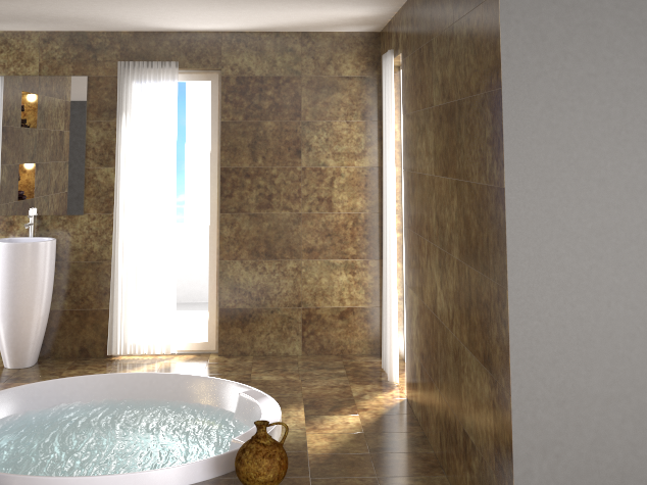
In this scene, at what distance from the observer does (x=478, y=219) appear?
3.67m

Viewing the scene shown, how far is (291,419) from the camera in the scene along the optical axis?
5.10 metres

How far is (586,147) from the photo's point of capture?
126 inches

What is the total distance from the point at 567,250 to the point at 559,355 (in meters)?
0.36

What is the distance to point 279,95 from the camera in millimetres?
6909

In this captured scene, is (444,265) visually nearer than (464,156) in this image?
No

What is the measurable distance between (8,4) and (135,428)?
107 inches

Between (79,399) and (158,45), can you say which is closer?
(79,399)

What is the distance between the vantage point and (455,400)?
431cm

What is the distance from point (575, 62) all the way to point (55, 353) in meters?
5.07

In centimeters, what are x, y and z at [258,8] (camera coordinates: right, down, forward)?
(-43, -153, 570)

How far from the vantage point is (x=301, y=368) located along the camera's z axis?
265 inches

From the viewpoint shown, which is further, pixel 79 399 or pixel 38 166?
pixel 38 166

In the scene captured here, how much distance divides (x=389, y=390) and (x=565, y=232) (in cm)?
310

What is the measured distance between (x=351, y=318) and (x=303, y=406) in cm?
185

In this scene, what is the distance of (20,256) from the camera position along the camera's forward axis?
6.50m

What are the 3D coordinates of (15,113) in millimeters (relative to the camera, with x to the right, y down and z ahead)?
(-2402, -985, 6815)

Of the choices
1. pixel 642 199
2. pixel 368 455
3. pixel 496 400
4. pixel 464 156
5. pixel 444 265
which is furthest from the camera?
pixel 368 455

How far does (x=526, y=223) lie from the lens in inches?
127

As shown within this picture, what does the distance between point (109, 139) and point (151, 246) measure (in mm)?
890

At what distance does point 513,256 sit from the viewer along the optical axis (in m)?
3.24

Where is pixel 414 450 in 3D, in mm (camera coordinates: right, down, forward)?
(476, 1052, 4993)

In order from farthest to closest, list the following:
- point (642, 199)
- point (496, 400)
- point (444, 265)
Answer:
point (444, 265) → point (496, 400) → point (642, 199)
